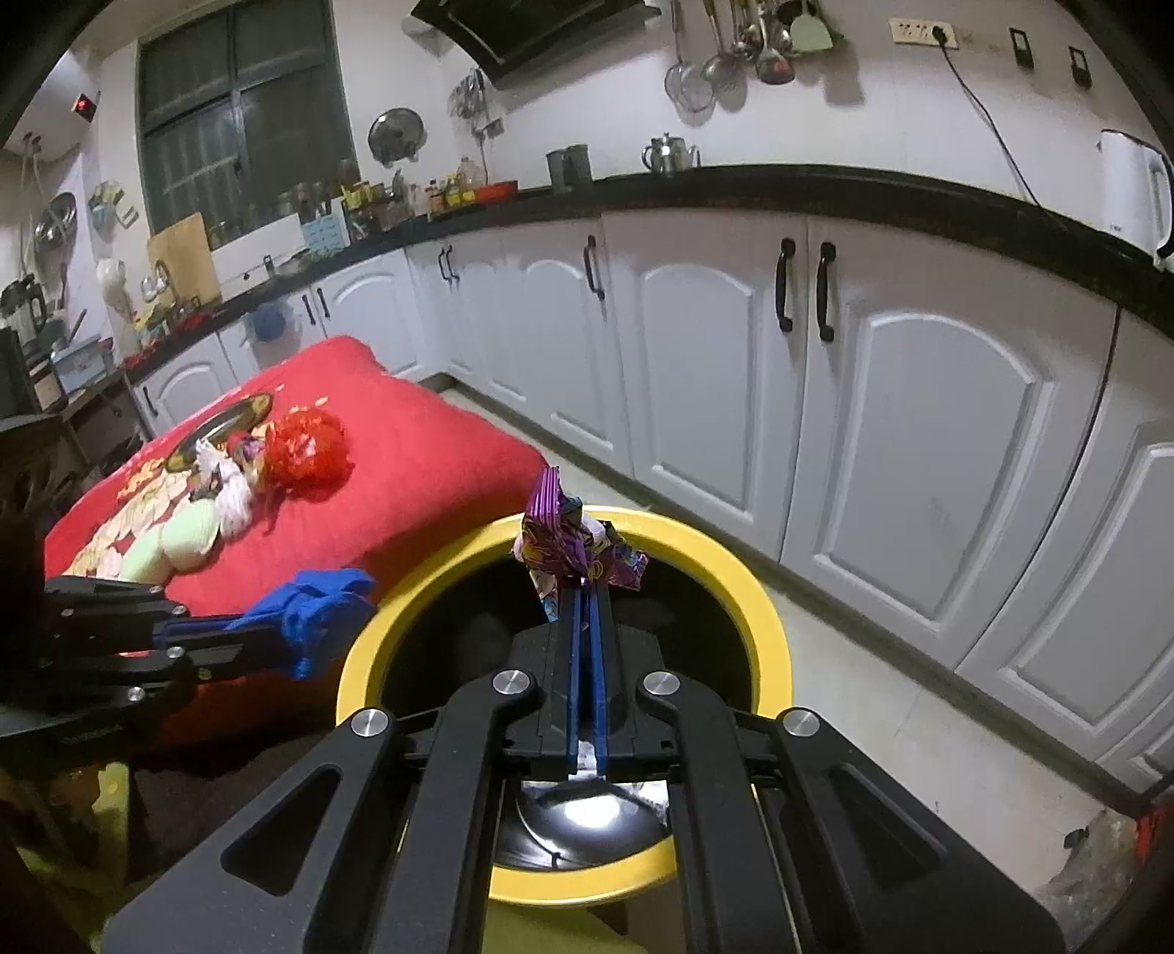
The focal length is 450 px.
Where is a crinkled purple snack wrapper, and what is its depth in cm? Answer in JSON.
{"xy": [560, 544], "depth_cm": 11.5}
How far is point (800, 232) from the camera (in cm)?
43.6
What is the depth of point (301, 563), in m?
0.259
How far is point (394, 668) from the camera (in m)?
0.272
